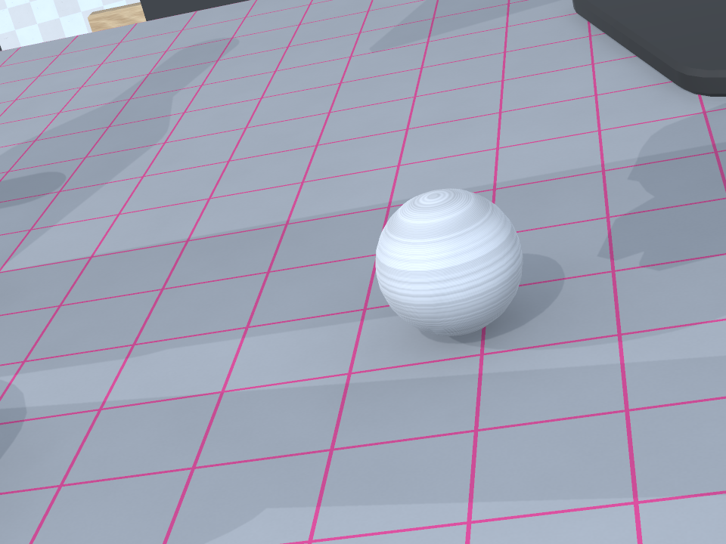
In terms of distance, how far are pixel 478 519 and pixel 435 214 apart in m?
0.09

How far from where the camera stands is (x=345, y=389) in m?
0.37

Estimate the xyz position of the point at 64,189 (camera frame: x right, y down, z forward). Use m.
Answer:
(-0.121, -0.034, 0.567)

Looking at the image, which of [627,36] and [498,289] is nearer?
[498,289]

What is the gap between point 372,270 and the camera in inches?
16.96

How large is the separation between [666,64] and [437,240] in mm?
191

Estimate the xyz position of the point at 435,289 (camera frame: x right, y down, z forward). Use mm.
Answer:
(19, 4, 359)

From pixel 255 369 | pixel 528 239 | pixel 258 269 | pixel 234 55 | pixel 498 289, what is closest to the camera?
pixel 498 289

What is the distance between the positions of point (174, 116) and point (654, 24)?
0.700ft

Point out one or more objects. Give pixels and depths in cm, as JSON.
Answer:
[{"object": "ball", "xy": [448, 262], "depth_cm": 35.7}]

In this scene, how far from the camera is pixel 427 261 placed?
14.11 inches

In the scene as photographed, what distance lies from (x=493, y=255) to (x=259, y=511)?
90mm

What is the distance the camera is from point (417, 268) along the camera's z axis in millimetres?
360

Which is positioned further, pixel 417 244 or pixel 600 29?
pixel 600 29

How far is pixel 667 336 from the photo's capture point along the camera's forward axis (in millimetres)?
355

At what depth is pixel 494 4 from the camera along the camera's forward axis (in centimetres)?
66.2

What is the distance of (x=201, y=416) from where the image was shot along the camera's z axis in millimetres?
374

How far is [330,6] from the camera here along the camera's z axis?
730 mm
